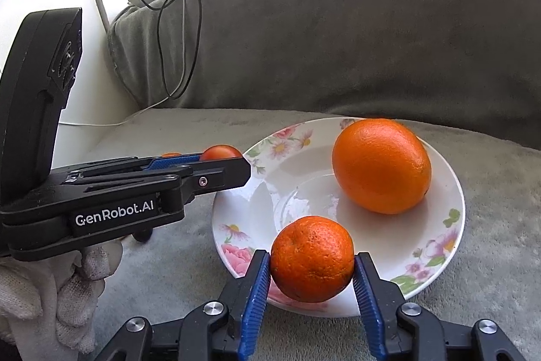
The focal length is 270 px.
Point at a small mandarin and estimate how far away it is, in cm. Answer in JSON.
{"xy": [313, 258], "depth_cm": 10.6}
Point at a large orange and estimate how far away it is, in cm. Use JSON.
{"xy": [381, 165], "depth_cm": 16.0}
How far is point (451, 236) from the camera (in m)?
0.144
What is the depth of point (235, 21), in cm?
27.5
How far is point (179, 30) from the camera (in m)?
0.302
